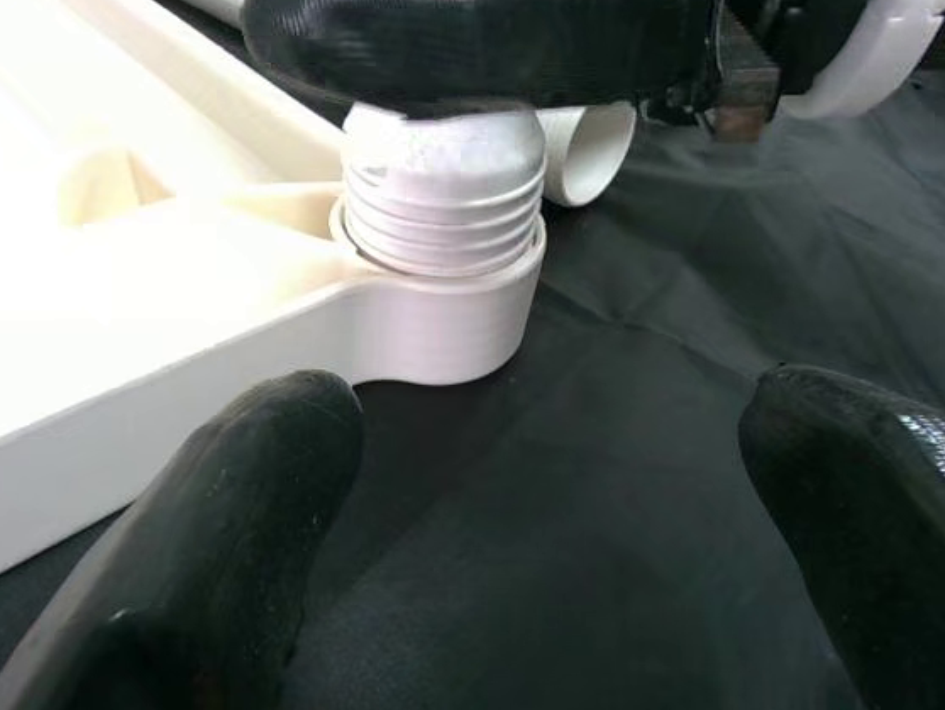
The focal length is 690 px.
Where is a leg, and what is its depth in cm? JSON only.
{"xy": [446, 190], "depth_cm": 13.5}
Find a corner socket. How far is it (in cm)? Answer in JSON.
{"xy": [439, 302], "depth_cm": 15.8}
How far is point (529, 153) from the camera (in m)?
0.140
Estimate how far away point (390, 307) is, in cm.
15.8
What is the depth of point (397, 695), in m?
0.135
